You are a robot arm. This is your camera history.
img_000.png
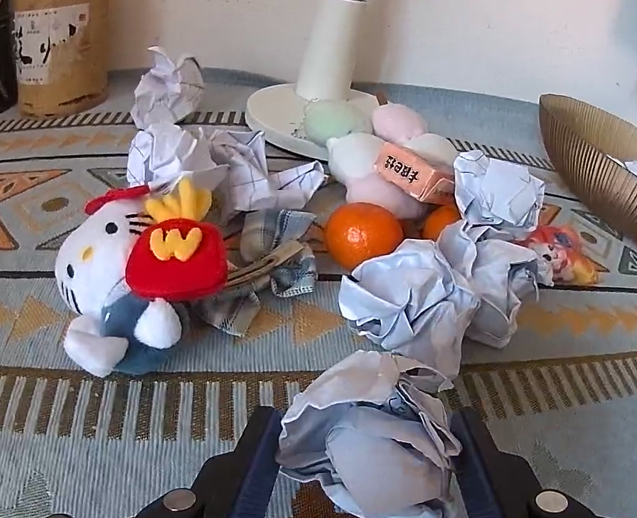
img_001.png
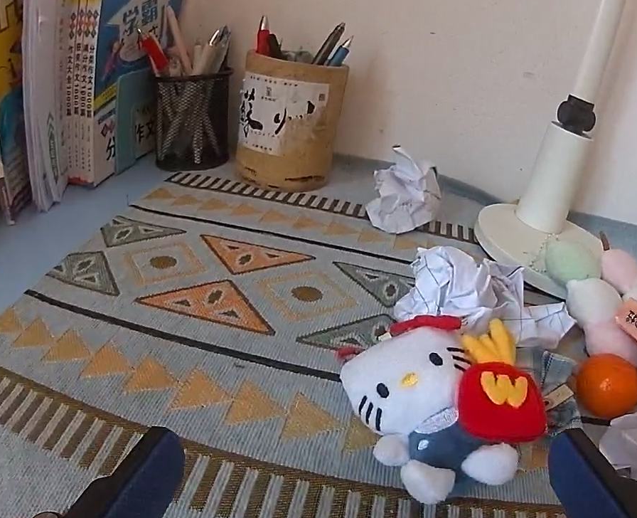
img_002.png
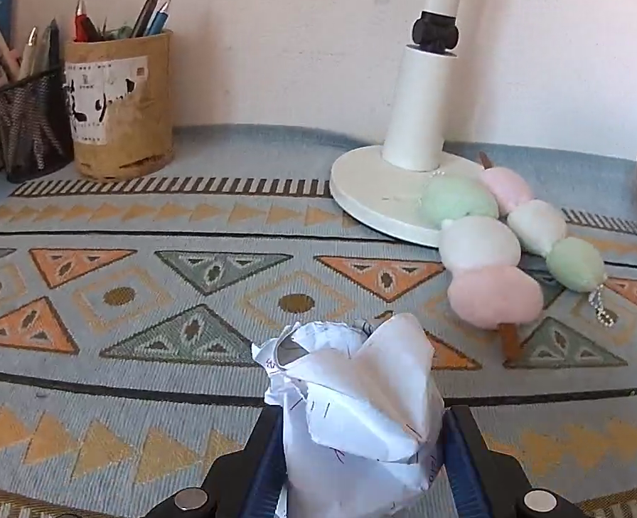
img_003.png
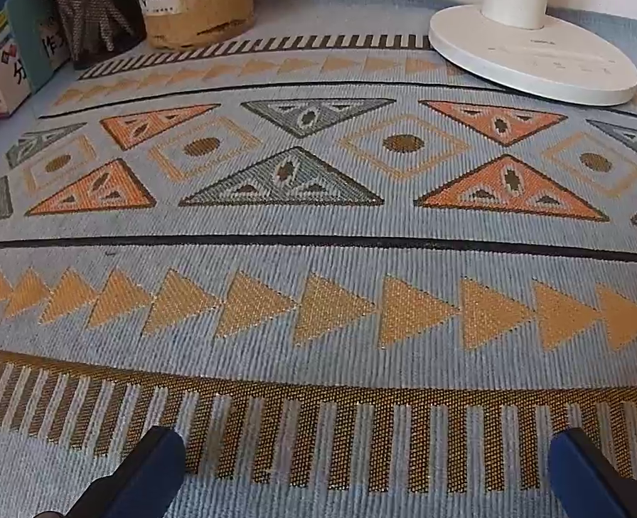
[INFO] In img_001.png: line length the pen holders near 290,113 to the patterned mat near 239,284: 16.8 centimetres
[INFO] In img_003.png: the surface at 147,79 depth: 28.7 centimetres
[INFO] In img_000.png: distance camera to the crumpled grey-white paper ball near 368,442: 10.0 centimetres
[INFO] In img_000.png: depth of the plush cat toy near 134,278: 14.4 centimetres
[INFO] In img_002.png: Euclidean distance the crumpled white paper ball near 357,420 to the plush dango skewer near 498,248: 17.4 centimetres
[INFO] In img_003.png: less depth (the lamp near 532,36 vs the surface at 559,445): The surface at 559,445
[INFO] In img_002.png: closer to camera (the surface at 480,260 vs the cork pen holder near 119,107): The surface at 480,260
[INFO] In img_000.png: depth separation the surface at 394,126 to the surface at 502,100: 17.3 centimetres
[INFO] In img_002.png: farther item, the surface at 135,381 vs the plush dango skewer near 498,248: The plush dango skewer near 498,248
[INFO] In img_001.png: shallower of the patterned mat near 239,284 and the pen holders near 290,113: The patterned mat
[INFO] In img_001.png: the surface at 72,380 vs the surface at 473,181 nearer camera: The surface at 72,380
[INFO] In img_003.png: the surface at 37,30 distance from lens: 30.9 centimetres
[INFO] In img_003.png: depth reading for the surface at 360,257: 15.5 centimetres
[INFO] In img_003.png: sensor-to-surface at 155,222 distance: 17.9 centimetres
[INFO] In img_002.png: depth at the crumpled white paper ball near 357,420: 9.4 centimetres
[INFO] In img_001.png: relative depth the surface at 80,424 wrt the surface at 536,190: -19.8 centimetres
